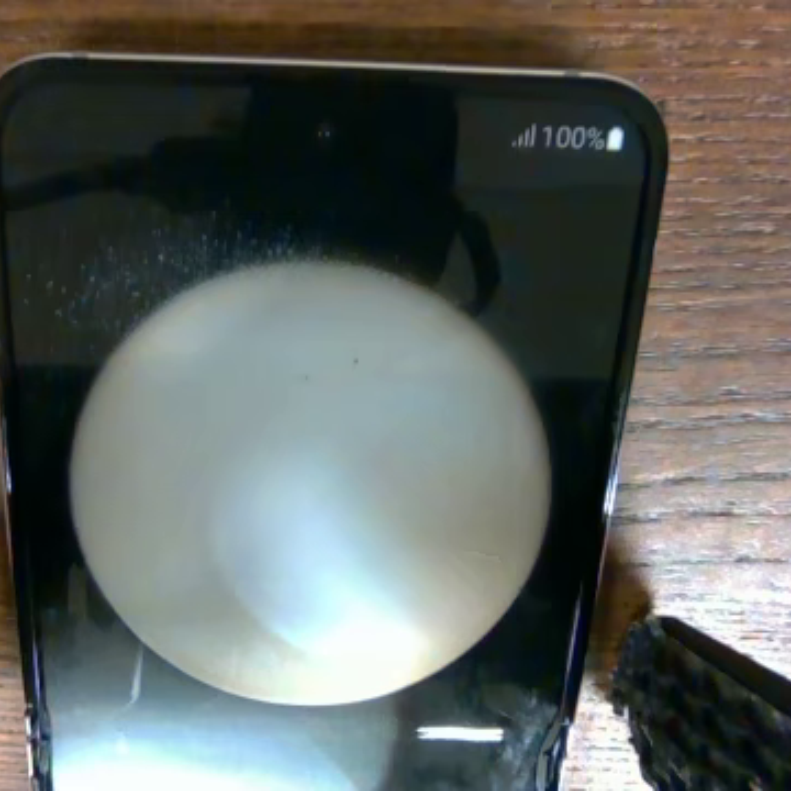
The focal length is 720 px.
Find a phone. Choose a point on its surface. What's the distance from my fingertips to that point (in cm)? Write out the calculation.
Where the fingertips would meet: at (299, 649), depth ≈ 9.5 cm
Phone: at (181, 168), depth ≈ 7.5 cm
Forward = object depth − fingertip depth = 7.5 − 9.5 = -2.0 cm
Right of the fingertips ≈ -1.2 cm
Down from the fingertips ≈ -5.8 cm
Distance = √(forward² + right² + down²) = √((-2.0)² + (-1.2)² + (-5.8)²) = 6.3 cm
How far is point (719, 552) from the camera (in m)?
0.094
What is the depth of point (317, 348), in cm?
7.9
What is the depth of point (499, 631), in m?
0.089
